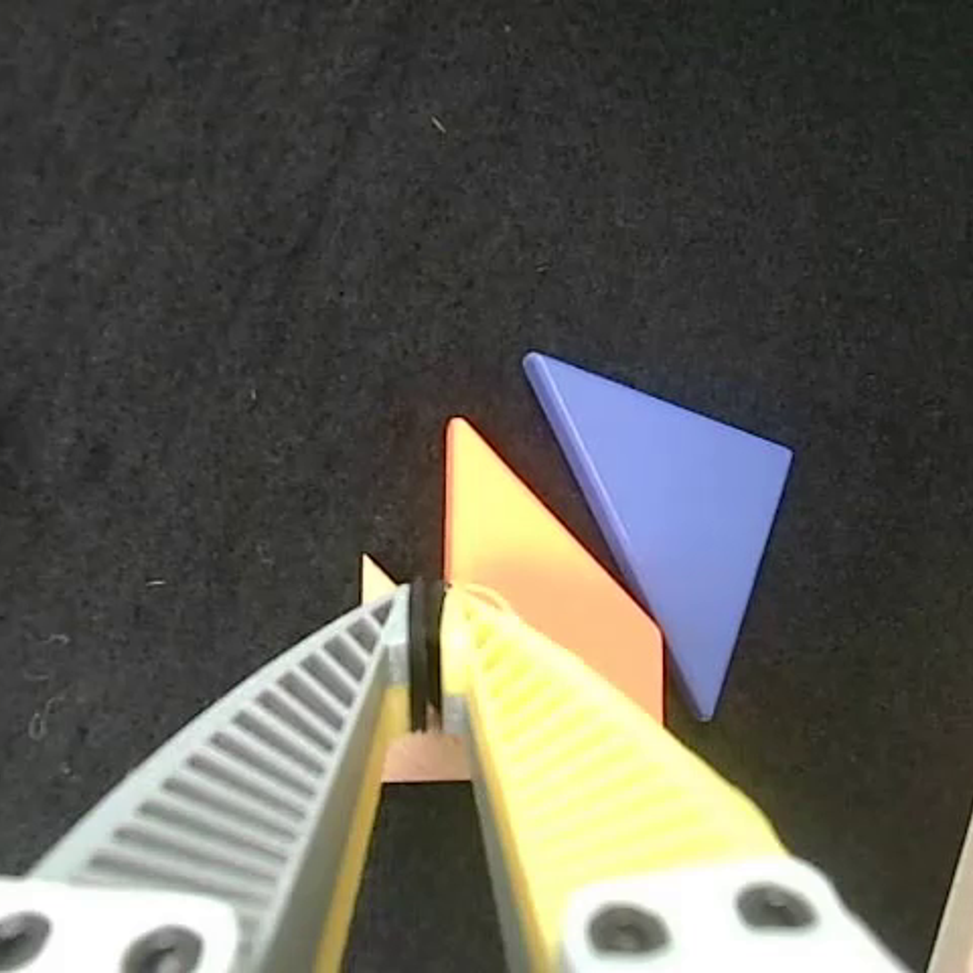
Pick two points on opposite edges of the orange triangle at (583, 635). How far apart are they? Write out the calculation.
True size ≈ 5.1 cm
Endpoints: (444, 487), (663, 721)
Apparent size = √((663 - 444)² + (721 - 487)²) = 320 px
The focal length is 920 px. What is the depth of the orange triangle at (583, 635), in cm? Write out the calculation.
Distance from the camera = focal length · true size / apparent size = 920 · 5.1 / 320 = 14.7 cm
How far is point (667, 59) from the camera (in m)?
0.169
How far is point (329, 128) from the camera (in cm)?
16.0
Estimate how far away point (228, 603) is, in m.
0.148
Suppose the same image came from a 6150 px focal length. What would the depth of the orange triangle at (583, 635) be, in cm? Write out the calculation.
Distance from the camera = focal length · true size / apparent size = 6150 · 5.1 / 320 = 98.0 cm
